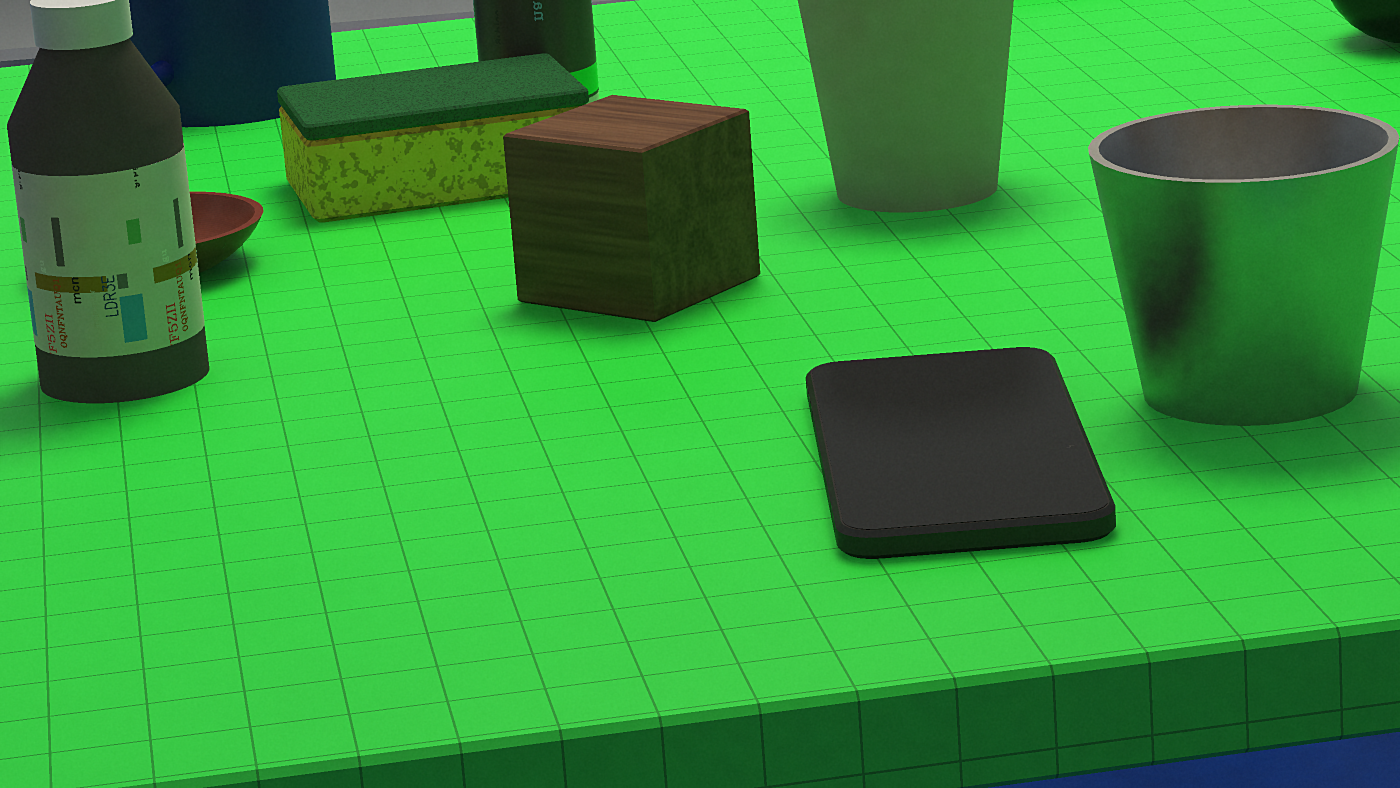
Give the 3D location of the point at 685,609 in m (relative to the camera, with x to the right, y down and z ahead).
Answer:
(-0.004, 0.055, 1.005)

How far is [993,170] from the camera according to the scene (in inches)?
53.91

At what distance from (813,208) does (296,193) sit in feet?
0.651

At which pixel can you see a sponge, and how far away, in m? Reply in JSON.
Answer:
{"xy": [415, 133], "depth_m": 1.400}

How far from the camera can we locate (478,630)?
3.287 feet

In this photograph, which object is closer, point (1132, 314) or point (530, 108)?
point (1132, 314)

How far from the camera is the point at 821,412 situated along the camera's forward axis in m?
1.126

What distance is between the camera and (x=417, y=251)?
1356 millimetres

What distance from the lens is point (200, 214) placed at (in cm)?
138.1

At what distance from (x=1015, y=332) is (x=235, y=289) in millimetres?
279

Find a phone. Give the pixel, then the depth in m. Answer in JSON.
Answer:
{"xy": [955, 454], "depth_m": 1.082}

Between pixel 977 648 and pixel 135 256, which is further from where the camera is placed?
pixel 135 256

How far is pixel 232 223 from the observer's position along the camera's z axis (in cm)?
137.0

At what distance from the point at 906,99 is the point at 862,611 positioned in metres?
0.380

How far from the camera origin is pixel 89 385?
1.211 meters

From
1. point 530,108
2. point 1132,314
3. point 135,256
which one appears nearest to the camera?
point 1132,314

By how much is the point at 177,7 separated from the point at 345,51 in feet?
0.459

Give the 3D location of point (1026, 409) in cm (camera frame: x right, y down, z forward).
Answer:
(9.3, 0.4, 111.5)

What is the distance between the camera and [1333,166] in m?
1.146
